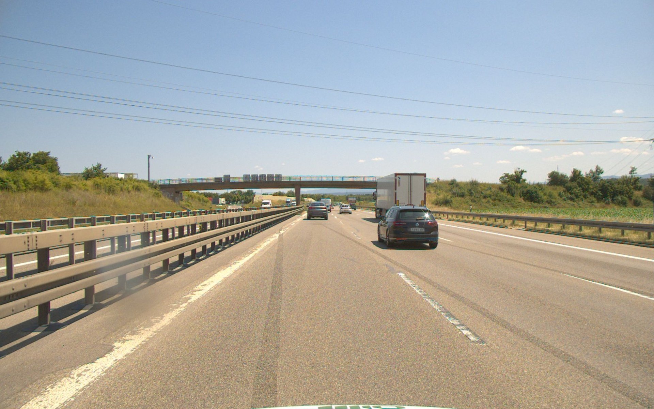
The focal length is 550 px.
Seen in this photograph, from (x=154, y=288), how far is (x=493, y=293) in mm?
5929

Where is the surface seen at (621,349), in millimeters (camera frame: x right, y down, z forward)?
(3090, 1515, 5882)

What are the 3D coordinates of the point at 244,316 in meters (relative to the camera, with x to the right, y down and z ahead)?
(-1.19, 1.49, 7.44)

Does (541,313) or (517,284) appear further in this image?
(517,284)

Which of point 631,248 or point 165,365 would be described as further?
point 631,248

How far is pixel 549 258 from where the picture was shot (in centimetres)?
1576

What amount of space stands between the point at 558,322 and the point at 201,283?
6199 millimetres

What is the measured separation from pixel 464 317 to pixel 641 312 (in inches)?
103

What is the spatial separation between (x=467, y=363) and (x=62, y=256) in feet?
47.2

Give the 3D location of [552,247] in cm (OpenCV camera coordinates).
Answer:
(773, 155, 1935)

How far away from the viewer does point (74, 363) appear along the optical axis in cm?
526

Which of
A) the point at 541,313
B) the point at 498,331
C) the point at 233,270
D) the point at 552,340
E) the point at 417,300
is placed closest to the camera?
the point at 552,340

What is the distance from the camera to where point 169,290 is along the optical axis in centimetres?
955

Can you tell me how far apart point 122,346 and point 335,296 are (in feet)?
13.0

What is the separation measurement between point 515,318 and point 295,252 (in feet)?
34.1

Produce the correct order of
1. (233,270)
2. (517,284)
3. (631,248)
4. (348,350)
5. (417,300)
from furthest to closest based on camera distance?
(631,248)
(233,270)
(517,284)
(417,300)
(348,350)

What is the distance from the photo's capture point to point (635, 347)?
5936 mm

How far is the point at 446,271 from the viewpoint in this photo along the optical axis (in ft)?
40.4

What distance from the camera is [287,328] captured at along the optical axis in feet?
22.1

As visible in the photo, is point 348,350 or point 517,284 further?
point 517,284

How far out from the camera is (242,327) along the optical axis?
6754 millimetres

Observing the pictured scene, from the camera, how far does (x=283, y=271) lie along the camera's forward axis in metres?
12.2

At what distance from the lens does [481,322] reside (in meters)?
7.15
